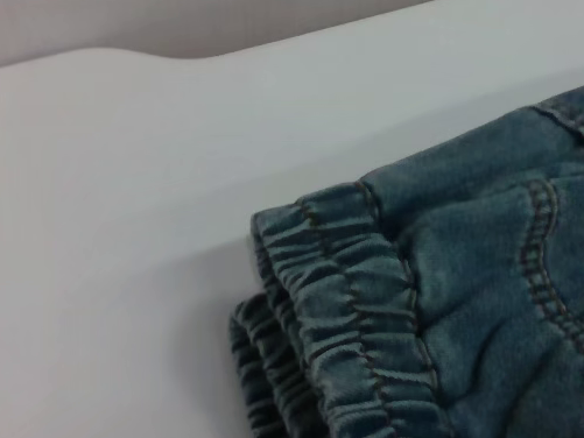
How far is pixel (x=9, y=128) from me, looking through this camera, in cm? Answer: Pixel (x=9, y=128) lies at roughly 31.4 cm from the camera.
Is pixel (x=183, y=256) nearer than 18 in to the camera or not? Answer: Yes.
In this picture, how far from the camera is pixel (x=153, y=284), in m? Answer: Relative to the camera, pixel (x=153, y=284) sits at a depth of 0.272 m.
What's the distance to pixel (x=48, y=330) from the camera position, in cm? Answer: From the lens, pixel (x=48, y=330) is about 26.1 cm away.
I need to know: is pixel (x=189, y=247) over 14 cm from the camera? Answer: Yes.
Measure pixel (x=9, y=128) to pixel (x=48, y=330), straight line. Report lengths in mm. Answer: Measured point to point, pixel (x=9, y=128) and pixel (x=48, y=330) are 103 mm apart.
